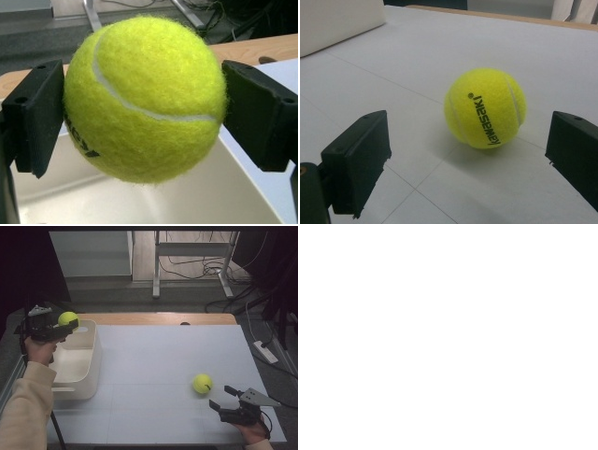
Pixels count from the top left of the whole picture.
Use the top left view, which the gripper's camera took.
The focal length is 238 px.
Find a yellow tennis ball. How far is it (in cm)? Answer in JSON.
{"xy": [146, 97], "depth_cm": 6.3}
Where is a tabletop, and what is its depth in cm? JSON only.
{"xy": [277, 45], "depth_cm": 57.6}
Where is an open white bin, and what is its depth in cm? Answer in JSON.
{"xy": [223, 196], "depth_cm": 17.8}
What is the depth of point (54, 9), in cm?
174.8
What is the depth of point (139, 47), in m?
0.067
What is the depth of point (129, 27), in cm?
7.2
